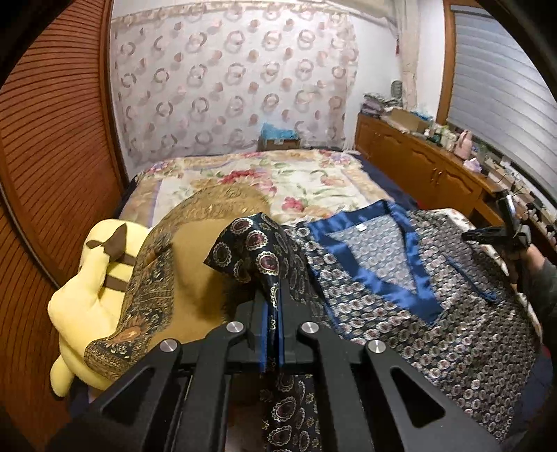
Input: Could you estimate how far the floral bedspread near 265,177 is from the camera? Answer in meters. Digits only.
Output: 1.019
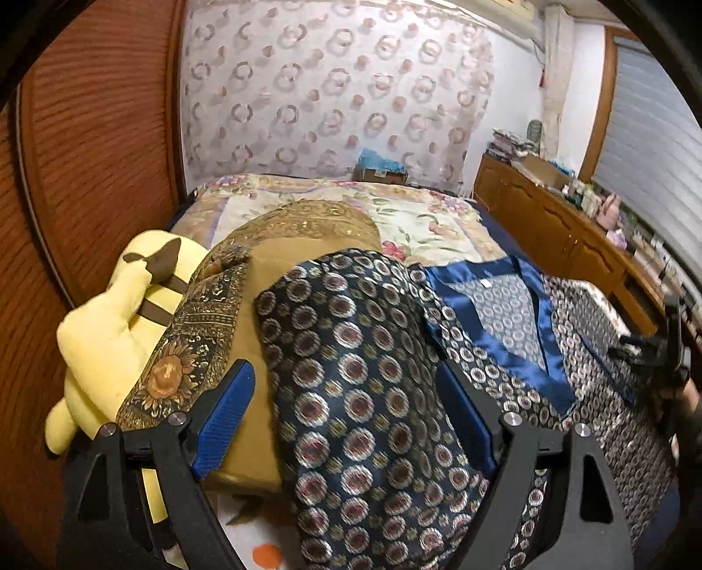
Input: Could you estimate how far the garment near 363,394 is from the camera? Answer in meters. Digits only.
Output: 0.126
